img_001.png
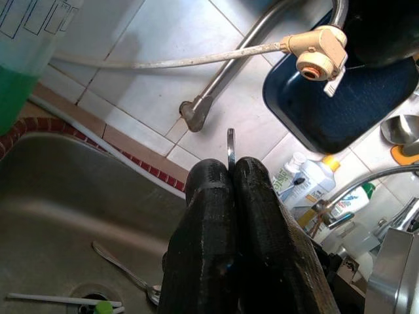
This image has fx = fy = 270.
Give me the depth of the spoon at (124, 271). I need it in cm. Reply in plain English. Looking through the camera, the spoon at (124, 271) is about 44 cm away.
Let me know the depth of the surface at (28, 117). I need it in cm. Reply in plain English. The camera is separated from the surface at (28, 117) by 33 cm.
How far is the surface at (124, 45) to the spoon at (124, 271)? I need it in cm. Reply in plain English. In the real scene, the surface at (124, 45) and the spoon at (124, 271) are separated by 37 cm, point to point.
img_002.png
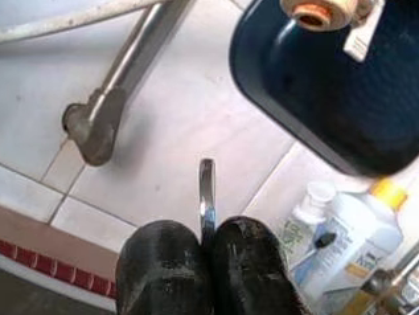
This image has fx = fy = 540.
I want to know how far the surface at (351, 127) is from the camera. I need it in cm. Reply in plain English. The camera's distance to the surface at (351, 127) comes out to 55 cm.
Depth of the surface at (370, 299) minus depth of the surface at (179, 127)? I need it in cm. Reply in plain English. The distance from the camera to the surface at (370, 299) exceeds that to the surface at (179, 127) by 19 cm.
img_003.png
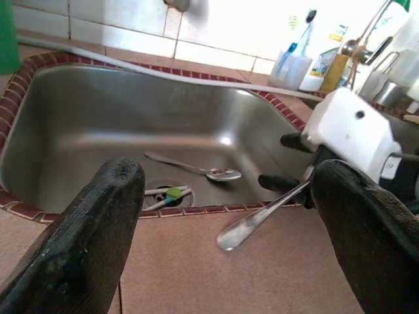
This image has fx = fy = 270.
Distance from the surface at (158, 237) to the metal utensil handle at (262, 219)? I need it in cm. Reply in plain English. The 3D distance between the metal utensil handle at (262, 219) and the surface at (158, 237) comes to 8 cm.
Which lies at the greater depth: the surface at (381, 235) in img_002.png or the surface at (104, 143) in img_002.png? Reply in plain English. Of the surface at (381, 235) in img_002.png and the surface at (104, 143) in img_002.png, the one with the larger depth is the surface at (381, 235) in img_002.png.
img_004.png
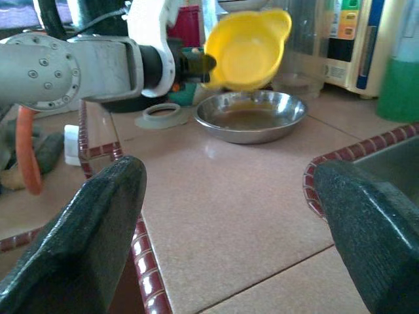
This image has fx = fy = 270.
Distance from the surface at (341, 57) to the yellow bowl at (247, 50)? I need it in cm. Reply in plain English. Going straight from the yellow bowl at (247, 50) to the surface at (341, 57) covers 15 cm.
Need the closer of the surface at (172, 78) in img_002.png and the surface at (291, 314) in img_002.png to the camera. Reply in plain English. The surface at (172, 78) in img_002.png and the surface at (291, 314) in img_002.png differ in depth, and the closer of them is the surface at (291, 314) in img_002.png.
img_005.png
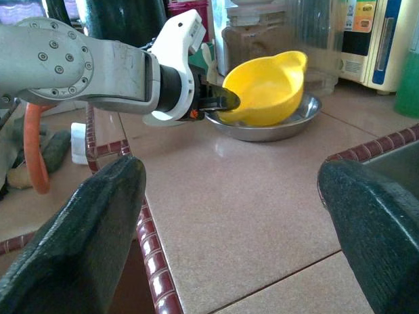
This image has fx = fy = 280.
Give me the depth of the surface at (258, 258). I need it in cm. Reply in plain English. Along the camera's viewing axis, the surface at (258, 258) is 20 cm out.
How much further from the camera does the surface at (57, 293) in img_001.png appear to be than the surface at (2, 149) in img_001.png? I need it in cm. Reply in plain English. The distance from the camera to the surface at (57, 293) in img_001.png exceeds that to the surface at (2, 149) in img_001.png by 8 cm.
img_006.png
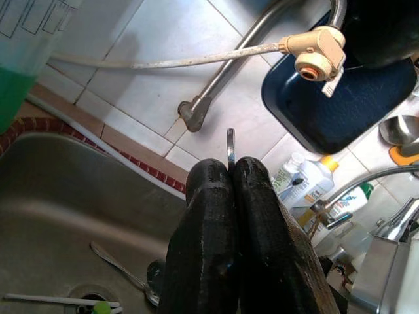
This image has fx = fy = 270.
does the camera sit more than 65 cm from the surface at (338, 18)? no
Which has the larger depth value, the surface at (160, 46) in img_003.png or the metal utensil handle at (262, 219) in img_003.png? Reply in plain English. Checking the surface at (160, 46) in img_003.png against the metal utensil handle at (262, 219) in img_003.png, the farther from the camera turns out to be the surface at (160, 46) in img_003.png.
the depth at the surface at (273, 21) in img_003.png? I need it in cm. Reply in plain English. The surface at (273, 21) in img_003.png sits 56 cm from the camera.
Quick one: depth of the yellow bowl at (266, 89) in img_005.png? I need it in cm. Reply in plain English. The camera is separated from the yellow bowl at (266, 89) in img_005.png by 38 cm.
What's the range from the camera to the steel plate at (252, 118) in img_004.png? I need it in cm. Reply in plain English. The steel plate at (252, 118) in img_004.png appears at a camera distance of 41 cm.
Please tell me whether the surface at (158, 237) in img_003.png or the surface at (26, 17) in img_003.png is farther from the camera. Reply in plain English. Between the surface at (158, 237) in img_003.png and the surface at (26, 17) in img_003.png, the more distant from the lens is the surface at (26, 17) in img_003.png.
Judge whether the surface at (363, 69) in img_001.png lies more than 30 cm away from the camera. yes
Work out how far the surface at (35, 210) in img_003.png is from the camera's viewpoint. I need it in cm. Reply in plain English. The estimated depth of the surface at (35, 210) in img_003.png from the camera is 18 cm.
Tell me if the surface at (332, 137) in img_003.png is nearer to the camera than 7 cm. no
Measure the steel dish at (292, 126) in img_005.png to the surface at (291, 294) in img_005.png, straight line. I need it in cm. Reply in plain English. The distance from the steel dish at (292, 126) in img_005.png to the surface at (291, 294) in img_005.png is 19 cm.
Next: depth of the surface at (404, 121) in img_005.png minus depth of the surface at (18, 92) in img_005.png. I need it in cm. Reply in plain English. The range offset of the surface at (404, 121) in img_005.png beyond the surface at (18, 92) in img_005.png is 16 cm.
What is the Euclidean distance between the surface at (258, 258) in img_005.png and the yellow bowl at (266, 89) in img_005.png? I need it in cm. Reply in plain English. The actual distance between the surface at (258, 258) in img_005.png and the yellow bowl at (266, 89) in img_005.png is close to 25 cm.
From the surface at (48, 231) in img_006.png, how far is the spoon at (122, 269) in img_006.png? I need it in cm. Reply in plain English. The actual distance between the surface at (48, 231) in img_006.png and the spoon at (122, 269) in img_006.png is close to 13 cm.
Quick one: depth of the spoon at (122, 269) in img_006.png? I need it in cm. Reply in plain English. The spoon at (122, 269) in img_006.png sits 44 cm from the camera.
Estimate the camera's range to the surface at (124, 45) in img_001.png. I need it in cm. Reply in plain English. The distance between the lens and the surface at (124, 45) in img_001.png is 41 cm.
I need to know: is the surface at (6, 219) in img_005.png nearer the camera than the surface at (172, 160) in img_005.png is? no
